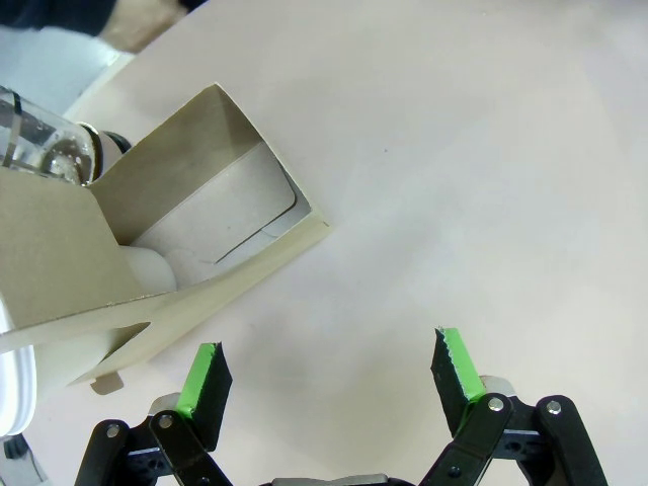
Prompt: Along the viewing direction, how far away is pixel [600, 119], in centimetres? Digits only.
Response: 21.8

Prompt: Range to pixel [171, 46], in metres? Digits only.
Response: 0.277

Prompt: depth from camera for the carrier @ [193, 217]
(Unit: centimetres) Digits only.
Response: 25.9

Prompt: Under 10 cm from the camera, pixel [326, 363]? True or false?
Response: false

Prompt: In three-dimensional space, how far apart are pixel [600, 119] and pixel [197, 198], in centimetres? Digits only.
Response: 32.1

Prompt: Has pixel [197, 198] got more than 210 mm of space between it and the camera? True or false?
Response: true

